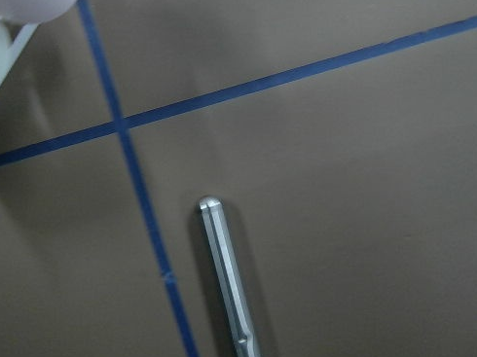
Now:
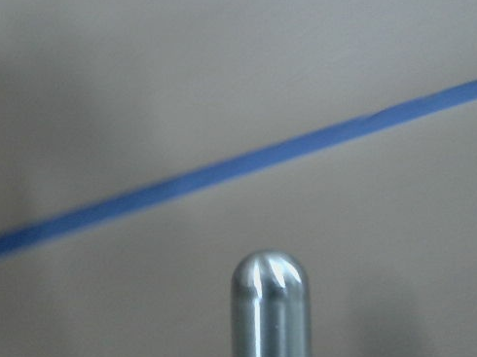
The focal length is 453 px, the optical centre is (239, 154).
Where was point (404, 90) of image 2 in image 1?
[413, 27]
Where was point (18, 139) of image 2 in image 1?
[189, 48]
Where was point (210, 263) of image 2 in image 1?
[292, 121]
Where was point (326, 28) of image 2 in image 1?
out of view
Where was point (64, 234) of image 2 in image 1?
[214, 102]
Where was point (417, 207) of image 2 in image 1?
[412, 97]
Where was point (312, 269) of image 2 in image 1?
[348, 128]
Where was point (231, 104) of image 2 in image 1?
[308, 32]
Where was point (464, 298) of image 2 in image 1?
[433, 149]
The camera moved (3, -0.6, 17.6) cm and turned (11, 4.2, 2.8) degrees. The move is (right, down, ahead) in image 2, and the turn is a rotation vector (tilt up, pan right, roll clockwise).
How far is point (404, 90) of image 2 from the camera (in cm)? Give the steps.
Same point in image 1: (413, 27)
Lens distortion: small
Corrected for the turn = (413, 27) rotated by (-11, -4.2, -2.8) degrees = (367, 112)
Shift in x = 367 - 404 = -37 px
Pixels from centre = 367 - 239 = 128 px
Depth = (focal length × move right - pixels from centre × move ahead) / shift = (453 × 3 - 128 × 17.6) / (-37) = (1359 - 2252.8) / (-37) = -893.8 / (-37) = 24.2 cm
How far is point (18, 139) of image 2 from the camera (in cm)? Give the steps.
Same point in image 1: (189, 48)
Lens distortion: small
Corrected for the turn = (189, 48) rotated by (-11, -4.2, -2.8) degrees = (154, 139)
Shift in x = 154 - 18 = 136 px
Pixels from centre = 154 - 239 = -85 px
Depth = (focal length × move right - pixels from centre × move ahead) / shift = (453 × 3 - (-85) × 17.6) / 136 = (1359 - (-1496)) / 136 = 2855 / 136 = 21.0 cm
